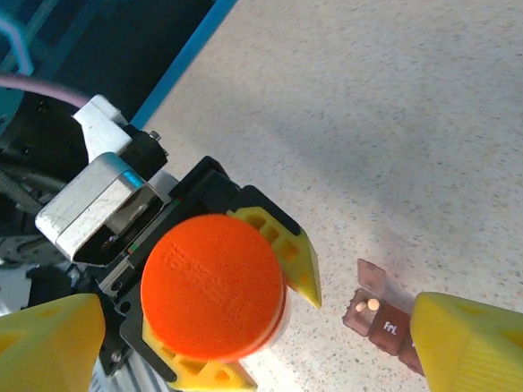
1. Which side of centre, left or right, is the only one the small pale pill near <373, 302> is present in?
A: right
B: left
A
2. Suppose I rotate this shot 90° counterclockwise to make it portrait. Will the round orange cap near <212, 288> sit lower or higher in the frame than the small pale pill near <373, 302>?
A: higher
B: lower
B
